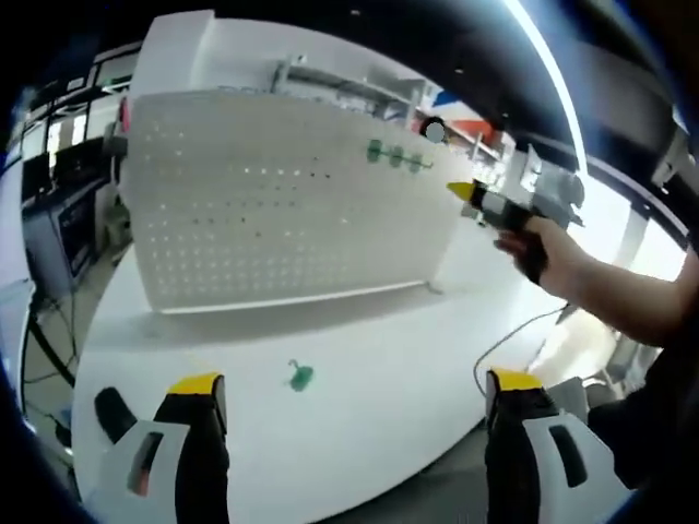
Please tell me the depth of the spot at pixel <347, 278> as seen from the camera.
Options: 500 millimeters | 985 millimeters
500 millimeters
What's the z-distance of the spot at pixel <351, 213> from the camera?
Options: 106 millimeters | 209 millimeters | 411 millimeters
411 millimeters
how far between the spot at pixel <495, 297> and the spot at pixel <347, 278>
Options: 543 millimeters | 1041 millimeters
543 millimeters
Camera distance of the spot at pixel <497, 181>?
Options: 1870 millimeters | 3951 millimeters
3951 millimeters
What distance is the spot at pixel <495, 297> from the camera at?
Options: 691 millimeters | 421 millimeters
691 millimeters
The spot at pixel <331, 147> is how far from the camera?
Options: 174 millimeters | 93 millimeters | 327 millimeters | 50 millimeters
327 millimeters
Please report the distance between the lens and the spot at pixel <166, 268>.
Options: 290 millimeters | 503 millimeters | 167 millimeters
290 millimeters
